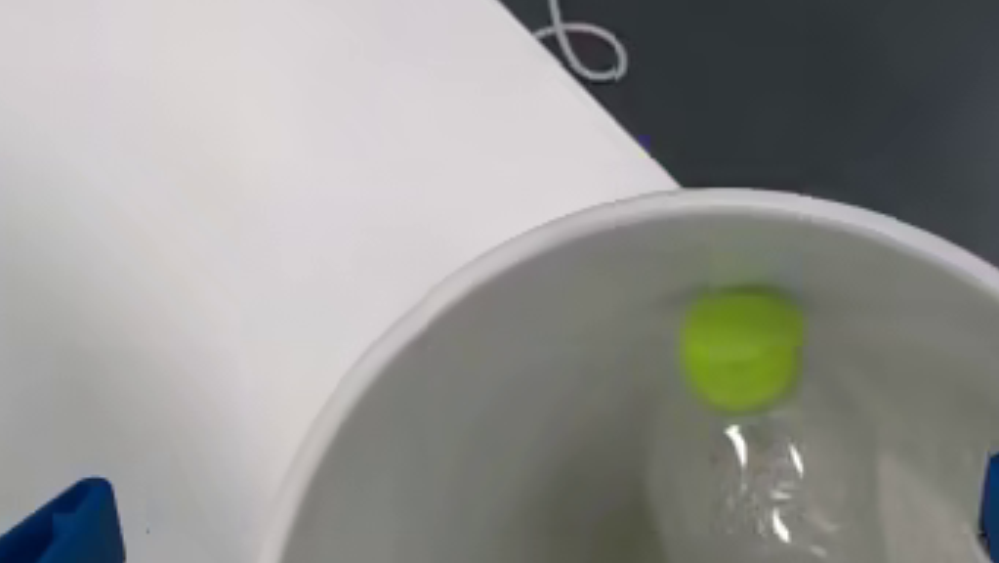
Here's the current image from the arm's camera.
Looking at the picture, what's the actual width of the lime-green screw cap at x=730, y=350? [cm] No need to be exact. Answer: The lime-green screw cap at x=730, y=350: about 3cm.
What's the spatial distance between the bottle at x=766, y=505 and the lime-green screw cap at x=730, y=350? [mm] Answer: About 163mm.
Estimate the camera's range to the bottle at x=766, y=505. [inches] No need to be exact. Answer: That's 17in.
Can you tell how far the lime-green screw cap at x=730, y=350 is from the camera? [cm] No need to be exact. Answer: 28cm or so.
